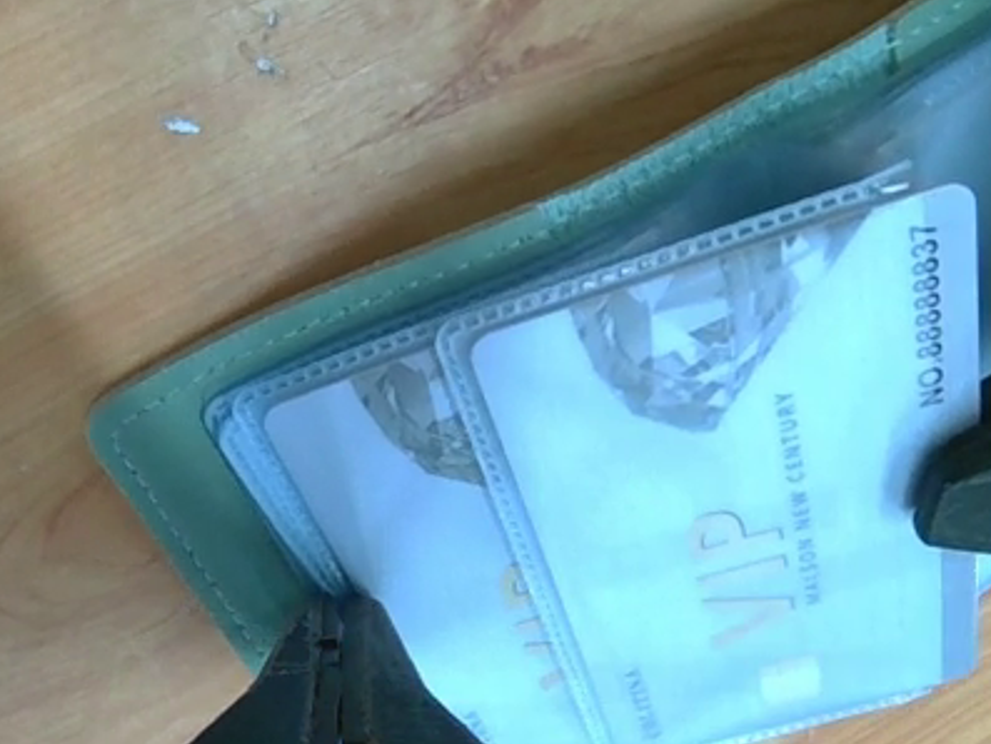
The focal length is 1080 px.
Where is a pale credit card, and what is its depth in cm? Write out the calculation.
Position in the image: (722, 403)
Opposite edges: (516, 551), (952, 432)
Apparent size = √((952 − 516)² + (551 − 432)²) = 452 px
Real size ≈ 5.4 cm
Distance = focal length × real size / apparent size = 1080 × 5.4 / 452 = 12.9 cm
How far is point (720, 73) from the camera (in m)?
0.131
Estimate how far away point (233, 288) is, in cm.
12.4
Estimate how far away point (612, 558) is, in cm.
14.1
